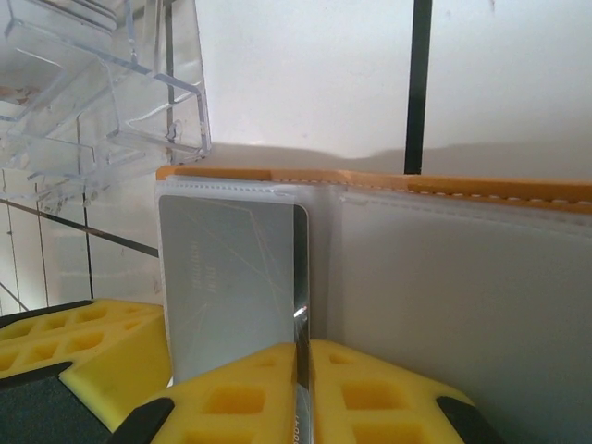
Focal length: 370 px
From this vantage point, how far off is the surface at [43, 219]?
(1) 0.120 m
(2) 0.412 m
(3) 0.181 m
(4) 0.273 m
(4)

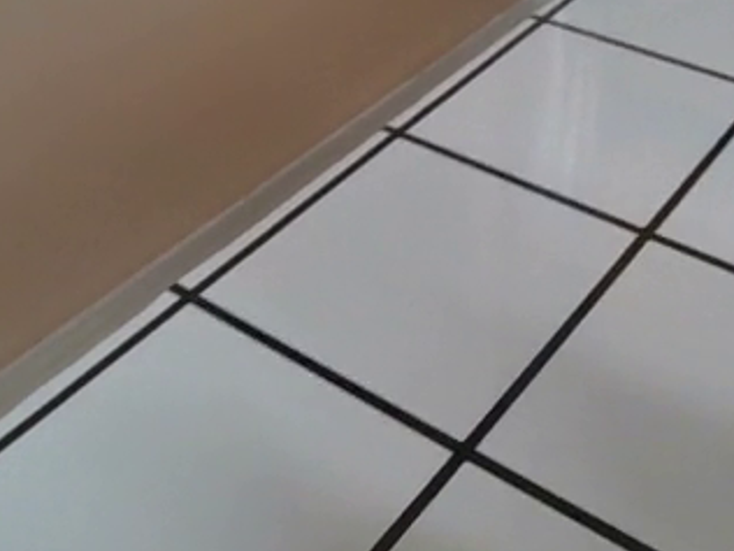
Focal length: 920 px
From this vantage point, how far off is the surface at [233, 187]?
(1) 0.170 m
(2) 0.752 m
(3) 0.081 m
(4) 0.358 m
(4)

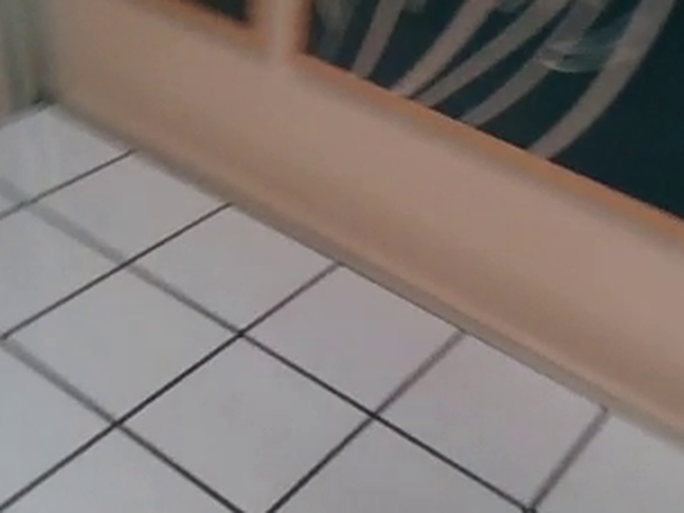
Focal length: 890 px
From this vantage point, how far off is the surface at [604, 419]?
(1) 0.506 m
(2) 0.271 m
(1)

